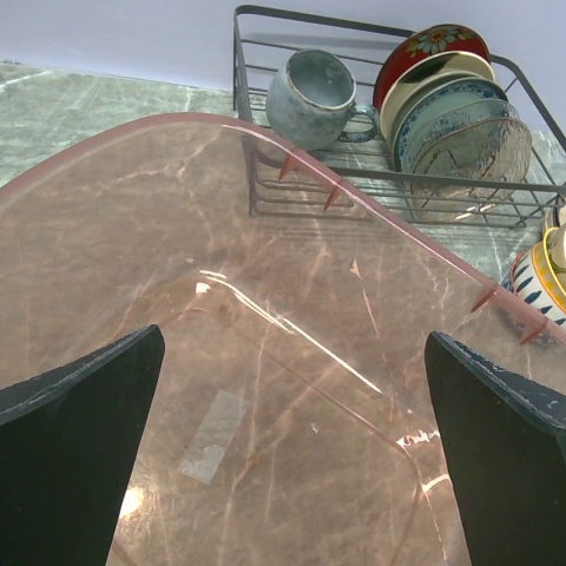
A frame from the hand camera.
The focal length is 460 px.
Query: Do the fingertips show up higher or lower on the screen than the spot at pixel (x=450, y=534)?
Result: higher
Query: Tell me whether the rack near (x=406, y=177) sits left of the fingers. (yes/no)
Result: no
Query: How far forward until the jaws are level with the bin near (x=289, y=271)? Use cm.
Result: 20.0 centimetres
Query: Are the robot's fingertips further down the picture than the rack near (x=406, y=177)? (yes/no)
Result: yes
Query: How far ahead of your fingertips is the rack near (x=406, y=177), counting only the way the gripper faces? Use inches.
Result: 11.5 inches
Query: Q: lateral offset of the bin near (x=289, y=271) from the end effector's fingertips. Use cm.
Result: left 1.5 centimetres
